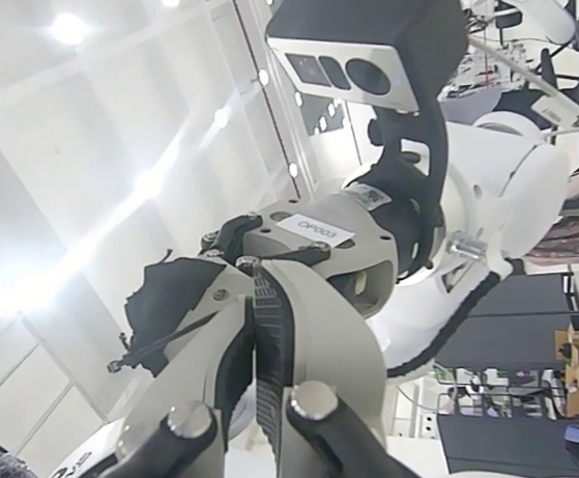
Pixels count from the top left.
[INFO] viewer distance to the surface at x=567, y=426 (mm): 4369
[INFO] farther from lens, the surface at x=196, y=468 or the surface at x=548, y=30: surface at x=548, y=30
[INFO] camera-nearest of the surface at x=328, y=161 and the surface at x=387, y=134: surface at x=387, y=134
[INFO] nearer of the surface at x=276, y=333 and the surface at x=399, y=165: surface at x=276, y=333
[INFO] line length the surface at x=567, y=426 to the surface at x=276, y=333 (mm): 5285
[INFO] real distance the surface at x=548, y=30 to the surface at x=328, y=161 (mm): 4567
